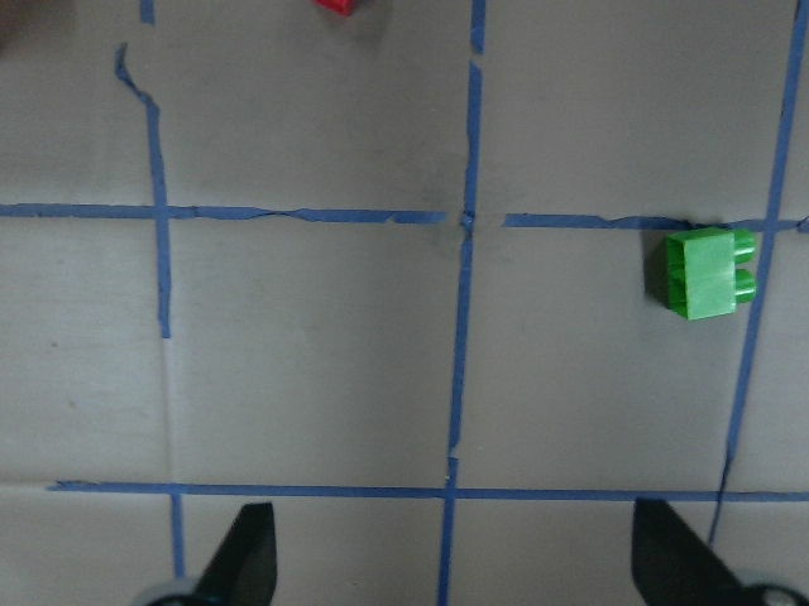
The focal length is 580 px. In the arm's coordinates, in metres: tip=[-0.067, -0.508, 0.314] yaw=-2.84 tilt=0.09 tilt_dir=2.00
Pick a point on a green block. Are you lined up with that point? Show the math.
Green block: at (705, 283)
Spot straight below the gripper: (419, 306)
Gap right in the image ~ 0.214 m
Gap up in the image ~ 0.020 m
Image right, in the arm's axes = (cos(yaw), sin(yaw)) = (cos(-2.84), sin(-2.84)) = (-0.955, -0.297)
Image up, in the arm's axes = (-sin(yaw), cos(yaw)) = (0.297, -0.955)
Move = gap right * image right + gap up * image up = 0.214 * (-0.955, -0.297) + 0.020 * (0.297, -0.955) = (-0.198, -0.083) m
Goal = tip + move = (-0.067, -0.508) + (-0.198, -0.083) = (-0.265, -0.591) m
Distance to move = sqrt((-0.198)**2 + (-0.083)**2) = 0.215 m
Lined up (within 0.02 m)? 0.215 >= 0.02, so no
